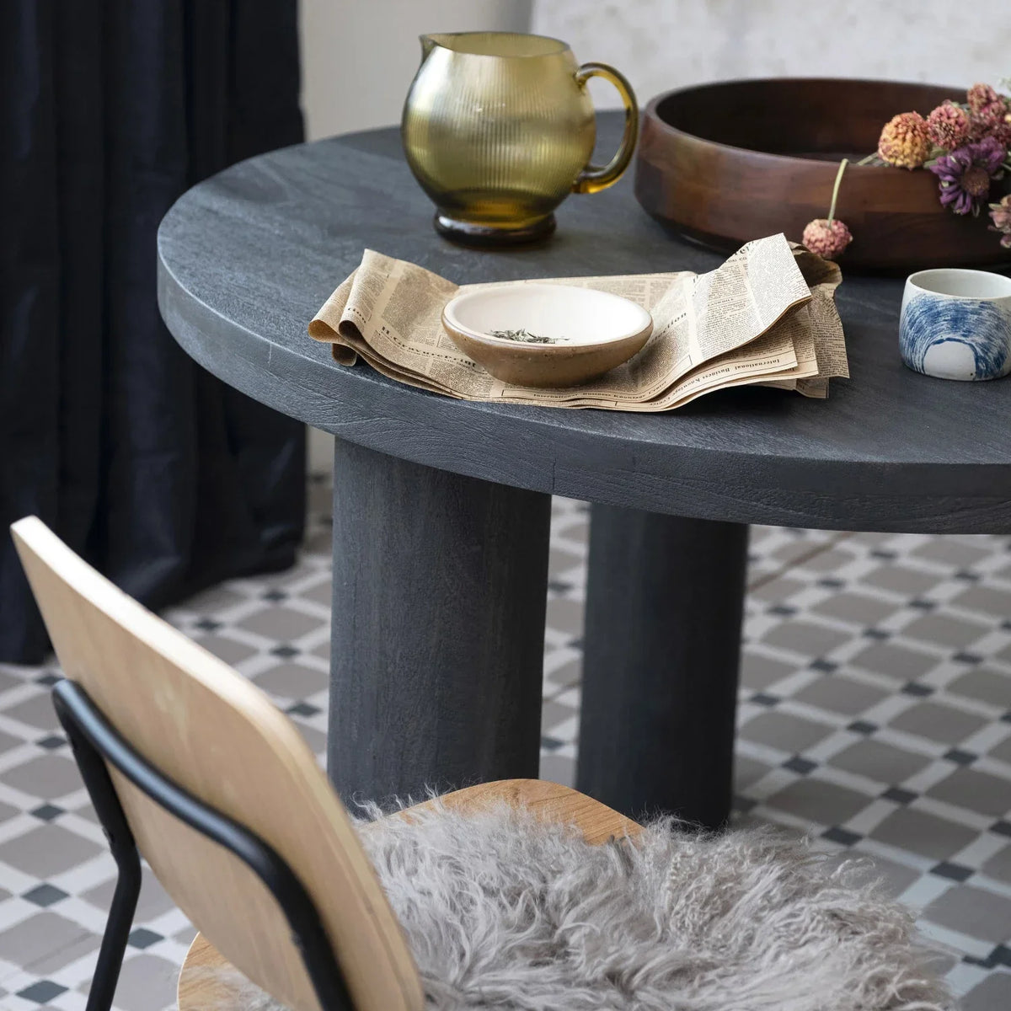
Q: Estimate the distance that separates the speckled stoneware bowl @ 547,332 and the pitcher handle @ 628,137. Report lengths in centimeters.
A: 33.6 cm
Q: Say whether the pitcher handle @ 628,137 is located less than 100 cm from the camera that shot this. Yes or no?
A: No
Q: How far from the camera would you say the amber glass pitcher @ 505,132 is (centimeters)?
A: 179.0 cm
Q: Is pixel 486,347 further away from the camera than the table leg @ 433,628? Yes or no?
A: No
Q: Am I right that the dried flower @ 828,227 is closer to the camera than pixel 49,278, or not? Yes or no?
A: Yes
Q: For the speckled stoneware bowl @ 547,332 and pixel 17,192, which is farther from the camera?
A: Pixel 17,192
